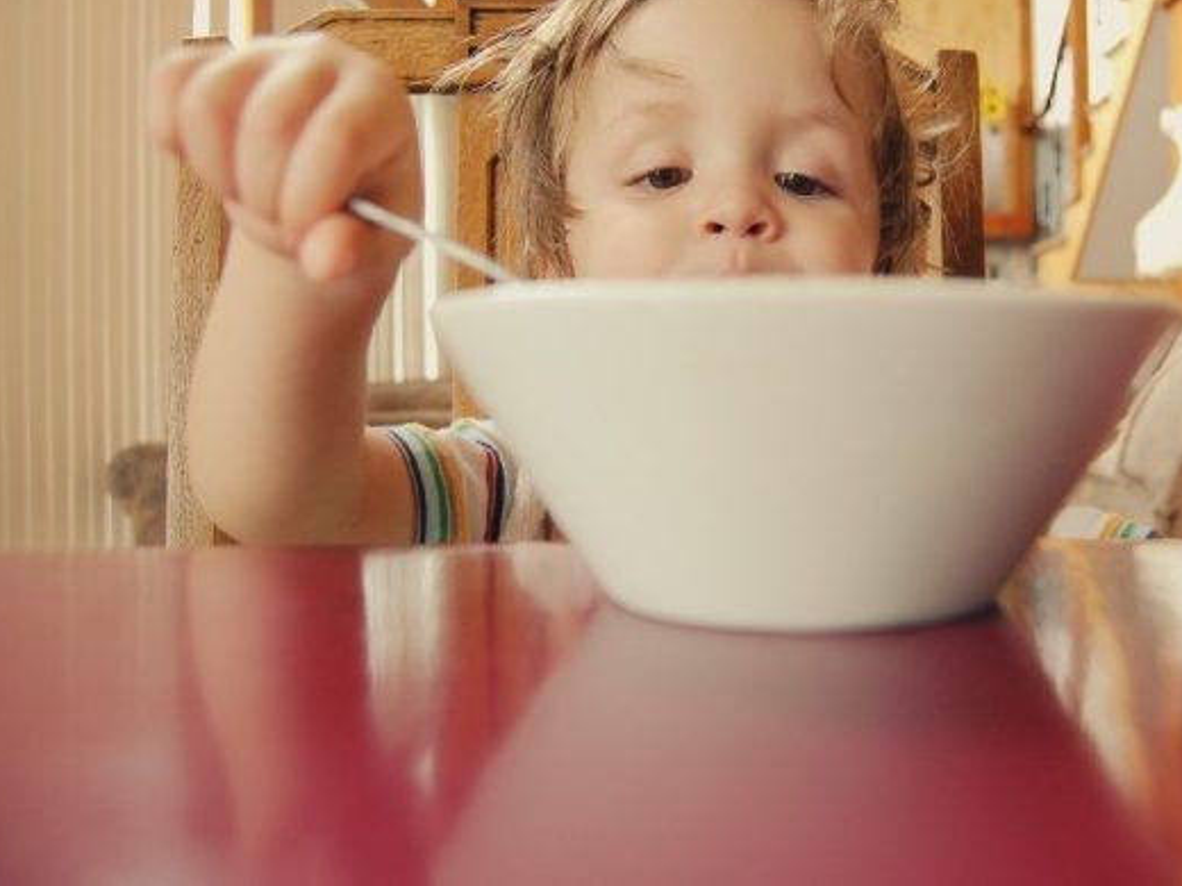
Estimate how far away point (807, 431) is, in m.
0.28
